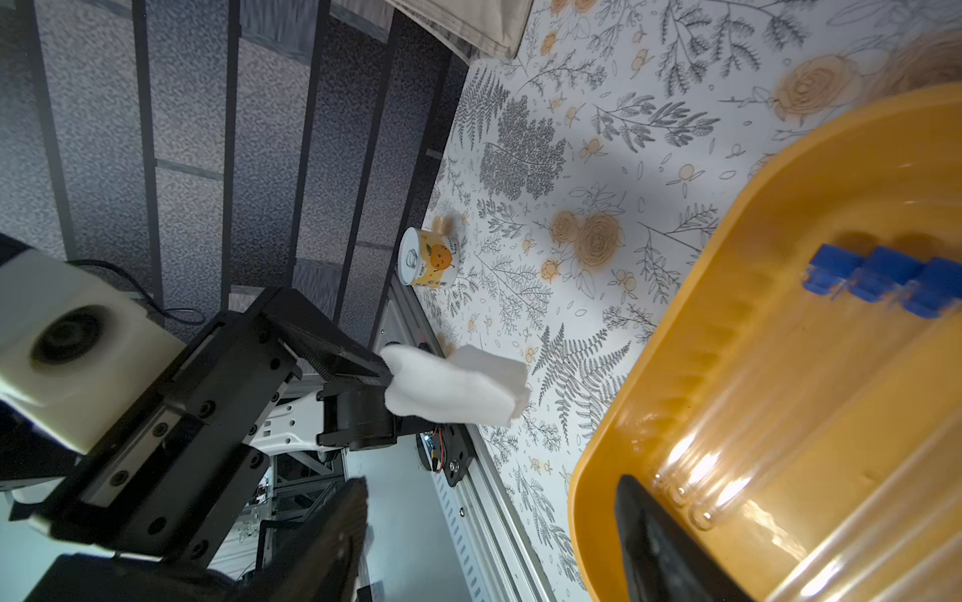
Which horizontal and vertical shift centers the end effector on the yellow tray @ (863, 186), in millimeters? Answer: Right: 156 millimetres, then up: 66 millimetres
distance left right from fingers to the white cloth @ (469, 387), in millimeters? Answer: Left: 9 millimetres
Determine if the small yellow-printed can @ (429, 264) is positioned left of the end effector. Reply YES or NO. Answer: YES
